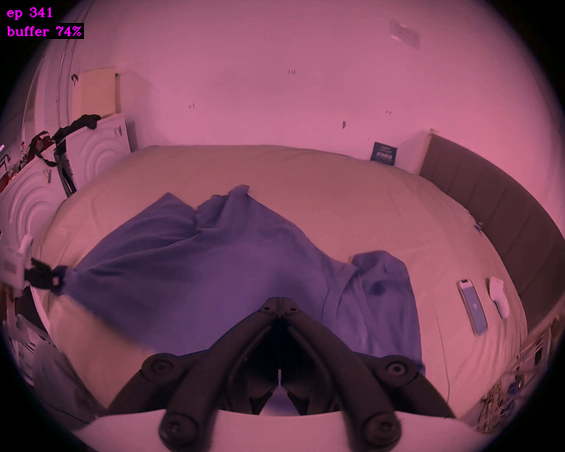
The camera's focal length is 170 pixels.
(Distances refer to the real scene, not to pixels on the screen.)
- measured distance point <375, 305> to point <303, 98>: 39.5 in.
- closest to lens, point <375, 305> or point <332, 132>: Point <375, 305>.
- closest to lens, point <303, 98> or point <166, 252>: Point <166, 252>.
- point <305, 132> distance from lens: 35.4 in.
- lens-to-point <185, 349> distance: 5.9 in.
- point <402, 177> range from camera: 27.3 in.
